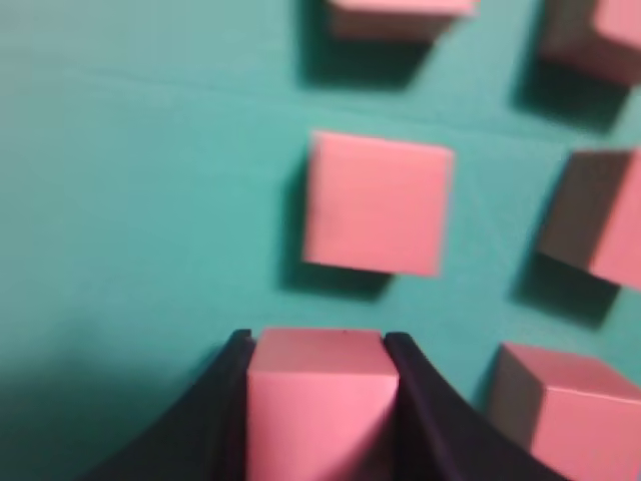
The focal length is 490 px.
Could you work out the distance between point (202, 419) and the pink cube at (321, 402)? 2.3 cm
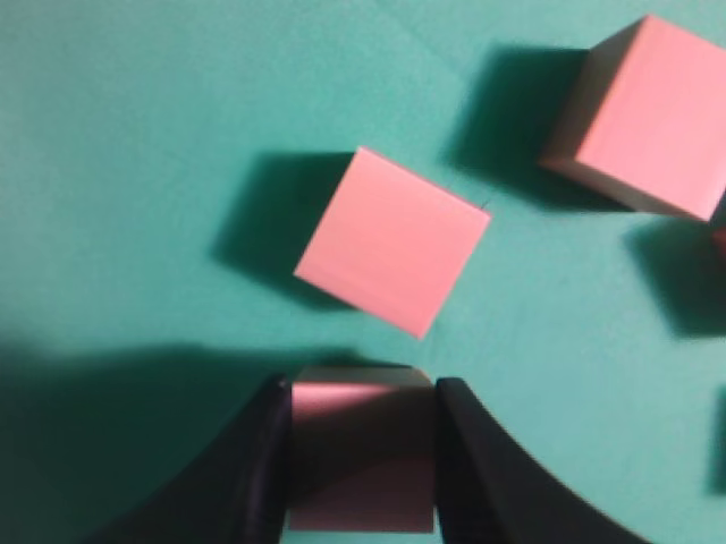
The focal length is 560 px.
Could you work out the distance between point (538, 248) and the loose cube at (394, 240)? 4.9 cm
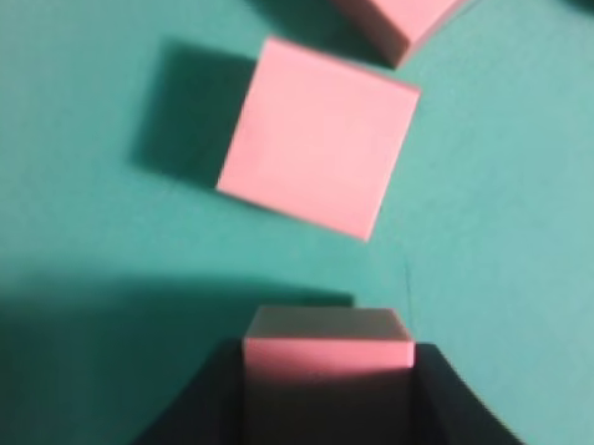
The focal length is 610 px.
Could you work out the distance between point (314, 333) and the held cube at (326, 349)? 0.5 cm
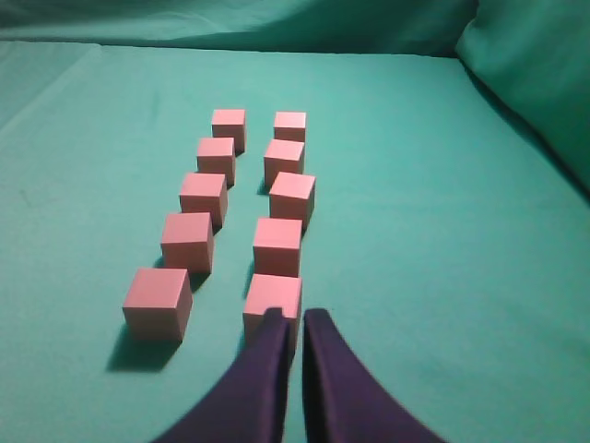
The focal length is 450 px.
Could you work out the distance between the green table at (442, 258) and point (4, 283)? 28.5 cm
